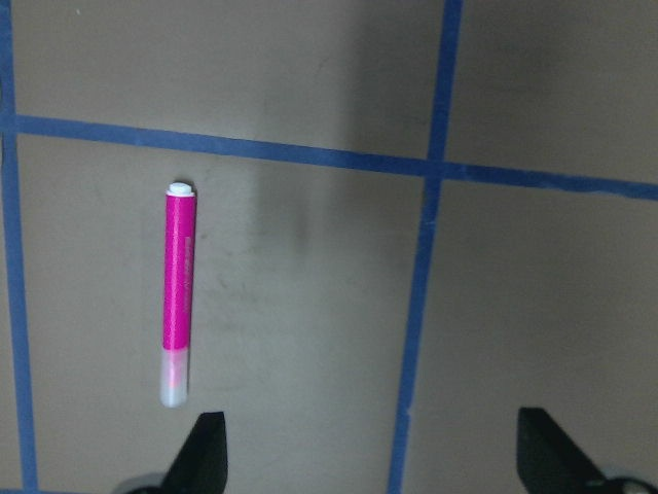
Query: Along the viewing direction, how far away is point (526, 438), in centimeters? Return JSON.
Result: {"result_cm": 13.8}
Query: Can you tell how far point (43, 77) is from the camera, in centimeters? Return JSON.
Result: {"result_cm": 25.4}
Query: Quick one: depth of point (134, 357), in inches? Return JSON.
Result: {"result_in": 11.4}
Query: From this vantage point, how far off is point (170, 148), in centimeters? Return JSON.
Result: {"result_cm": 26.2}
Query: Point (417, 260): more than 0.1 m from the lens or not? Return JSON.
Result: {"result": true}
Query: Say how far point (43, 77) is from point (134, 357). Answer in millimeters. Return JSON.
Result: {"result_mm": 165}
